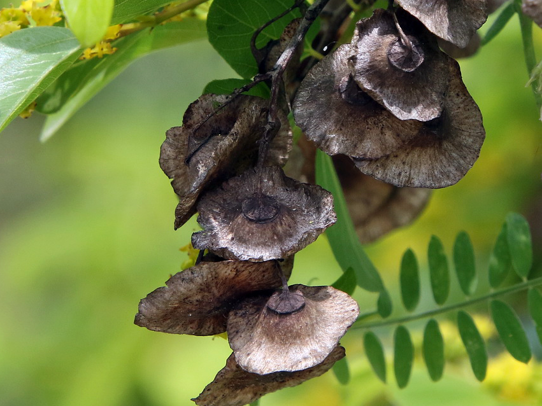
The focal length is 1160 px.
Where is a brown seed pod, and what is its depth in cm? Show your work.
Pixel: (205, 296)
Edges: (135, 322), (292, 262)
Size in pixels = sqrt((292 - 135)^2 + (322 - 262)^2) = 168 px
Real size ≈ 2.4 cm
Depth = focal length * real size / size in pixels = 1160 * 2.4 / 168 = 16.6 cm
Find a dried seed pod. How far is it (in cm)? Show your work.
Pixel: (255, 384)
Edges: (193, 399), (344, 356)
Size in pixels = sqrt((344 - 193)^2 + (399 - 356)^2) = 157 px
Real size ≈ 2.3 cm
Depth = focal length * real size / size in pixels = 1160 * 2.3 / 157 = 17.0 cm
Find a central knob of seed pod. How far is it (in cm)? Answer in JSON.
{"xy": [286, 302], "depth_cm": 16.5}
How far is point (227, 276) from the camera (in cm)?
16.6
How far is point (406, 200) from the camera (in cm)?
24.5
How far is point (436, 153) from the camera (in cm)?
16.8
